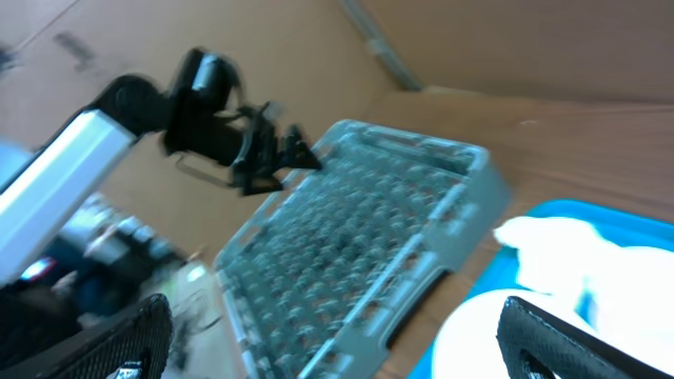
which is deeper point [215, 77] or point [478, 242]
Point [478, 242].
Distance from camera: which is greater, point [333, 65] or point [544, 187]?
Point [333, 65].
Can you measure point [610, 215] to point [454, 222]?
Approximately 18.8 centimeters.
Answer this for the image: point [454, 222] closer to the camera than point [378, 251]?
Yes.
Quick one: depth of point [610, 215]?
Approximately 42.8 centimeters.
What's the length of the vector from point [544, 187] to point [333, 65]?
Approximately 68.8 centimeters.
